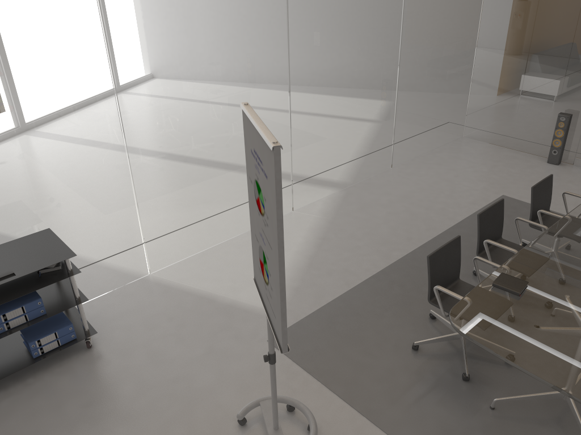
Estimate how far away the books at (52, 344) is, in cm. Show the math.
Edges: (31, 354), (76, 335)
Physical size ≈ 37.4 cm
Size in the image = sqrt((76 - 31)^2 + (354 - 335)^2) = 49 px
Focal length ≈ 500 px
Distance = focal length * physical size / size in the image = 500 * 37.4 / 49 = 381.6 cm
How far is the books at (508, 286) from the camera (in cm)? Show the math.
Edges: (496, 278), (525, 290)
Physical size ≈ 20.8 cm
Size in the image = sqrt((525 - 496)^2 + (290 - 278)^2) = 31 px
Distance = focal length * physical size / size in the image = 500 * 20.8 / 31 = 335.5 cm
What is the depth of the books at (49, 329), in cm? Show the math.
Edges: (24, 342), (70, 321)
Physical size ≈ 38.9 cm
Size in the image = sqrt((70 - 24)^2 + (342 - 321)^2) = 51 px
Distance = focal length * physical size / size in the image = 500 * 38.9 / 51 = 381.4 cm
